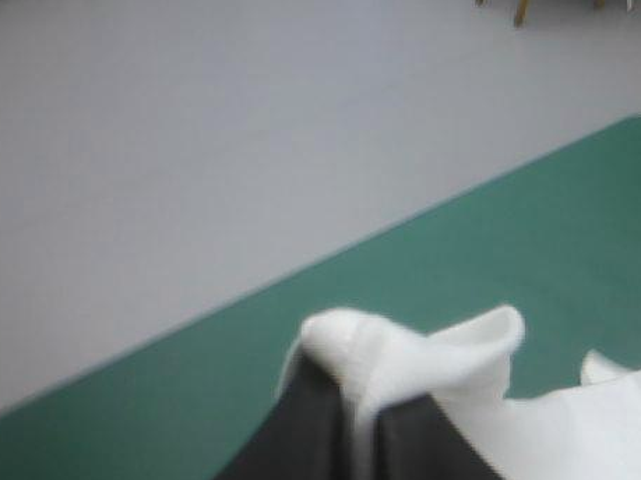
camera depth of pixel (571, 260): 71.4 cm
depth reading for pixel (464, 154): 215.4 cm
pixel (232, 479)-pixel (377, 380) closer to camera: Pixel (232, 479)
